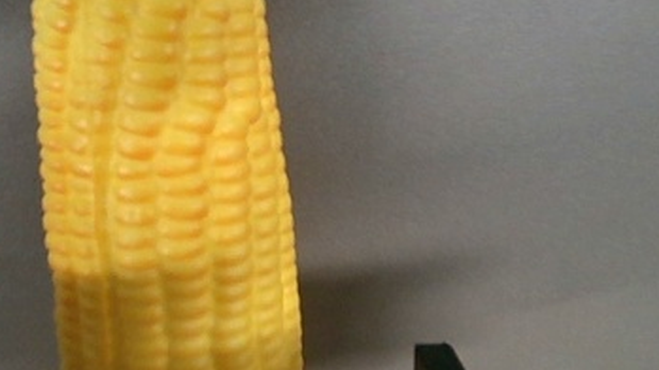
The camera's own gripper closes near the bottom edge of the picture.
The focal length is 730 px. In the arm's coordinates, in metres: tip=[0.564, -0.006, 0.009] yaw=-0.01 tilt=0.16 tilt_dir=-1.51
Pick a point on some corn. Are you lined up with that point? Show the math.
Corn: pixel (167, 201)
Spot straight below the gripper: (201, 355)
Gap right in the image ~ -0.004 m
Gap up in the image ~ 0.051 m
Image right, in the arm's axes = (cos(yaw), sin(yaw)) = (cos(-0.01), sin(-0.01)) = (1.000, -0.010)
Image up, in the arm's axes = (-sin(yaw), cos(yaw)) = (0.010, 1.000)
Move = gap right * image right + gap up * image up = -0.004 * (1.000, -0.010) + 0.051 * (0.010, 1.000) = (-0.003, 0.051) m
Target = tip + move = (0.564, -0.006) + (-0.003, 0.051) = (0.561, 0.045) m
Distance to move = sqrt((-0.003)**2 + 0.051**2) = 0.051 m
Lined up (within 0.02 m)? 0.051 >= 0.02, so no
